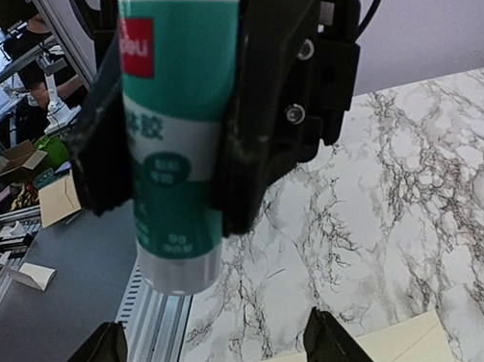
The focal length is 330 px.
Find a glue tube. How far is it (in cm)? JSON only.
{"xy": [177, 2], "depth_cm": 4.2}
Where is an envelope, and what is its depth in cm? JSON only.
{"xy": [412, 352], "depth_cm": 26.9}
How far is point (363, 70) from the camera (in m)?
0.679
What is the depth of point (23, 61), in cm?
92.5
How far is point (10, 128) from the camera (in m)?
3.260
